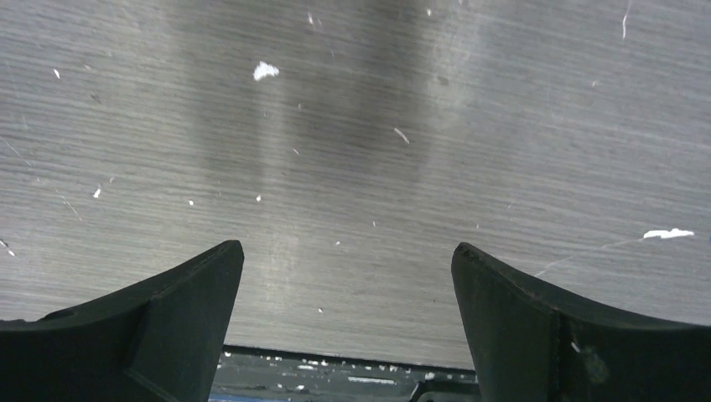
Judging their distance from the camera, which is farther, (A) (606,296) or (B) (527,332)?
(A) (606,296)

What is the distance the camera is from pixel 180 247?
198mm

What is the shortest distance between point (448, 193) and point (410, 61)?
6.9 cm

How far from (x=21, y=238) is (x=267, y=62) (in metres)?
0.17

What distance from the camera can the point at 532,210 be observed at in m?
0.19

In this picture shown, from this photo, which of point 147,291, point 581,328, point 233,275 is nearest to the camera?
point 581,328

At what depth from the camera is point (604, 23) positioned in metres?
0.14

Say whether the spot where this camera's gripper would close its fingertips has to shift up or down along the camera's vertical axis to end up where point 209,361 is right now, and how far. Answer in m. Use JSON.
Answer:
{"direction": "down", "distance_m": 0.031}

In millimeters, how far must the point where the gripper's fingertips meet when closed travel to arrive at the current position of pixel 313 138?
52

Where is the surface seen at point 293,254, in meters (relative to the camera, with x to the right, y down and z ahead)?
(-0.033, 0.027, 0.204)

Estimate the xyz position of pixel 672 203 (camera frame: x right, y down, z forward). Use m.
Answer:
(0.172, -0.001, 0.192)

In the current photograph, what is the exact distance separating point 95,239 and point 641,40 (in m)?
0.27

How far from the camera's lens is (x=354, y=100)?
0.15 metres

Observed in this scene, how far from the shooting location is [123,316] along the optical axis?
0.237 feet

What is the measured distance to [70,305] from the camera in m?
0.22

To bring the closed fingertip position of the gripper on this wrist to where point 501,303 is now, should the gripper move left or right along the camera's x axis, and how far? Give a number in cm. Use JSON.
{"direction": "right", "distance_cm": 4.5}

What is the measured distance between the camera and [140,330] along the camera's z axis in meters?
0.08

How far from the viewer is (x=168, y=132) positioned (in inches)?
6.28

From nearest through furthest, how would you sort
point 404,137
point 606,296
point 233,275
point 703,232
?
1. point 233,275
2. point 404,137
3. point 703,232
4. point 606,296

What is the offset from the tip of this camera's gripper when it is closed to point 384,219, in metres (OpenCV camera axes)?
(0.021, -0.010, 0.043)

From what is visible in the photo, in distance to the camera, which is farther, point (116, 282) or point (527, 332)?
point (116, 282)

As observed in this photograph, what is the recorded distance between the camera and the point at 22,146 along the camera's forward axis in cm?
16.1

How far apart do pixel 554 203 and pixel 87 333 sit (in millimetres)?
200

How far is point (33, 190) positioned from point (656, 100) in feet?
0.96

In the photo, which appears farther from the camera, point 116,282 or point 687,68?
point 116,282

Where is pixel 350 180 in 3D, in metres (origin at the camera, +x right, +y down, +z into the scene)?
(0.000, -0.012, 0.177)

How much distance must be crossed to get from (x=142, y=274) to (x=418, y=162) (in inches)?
6.65
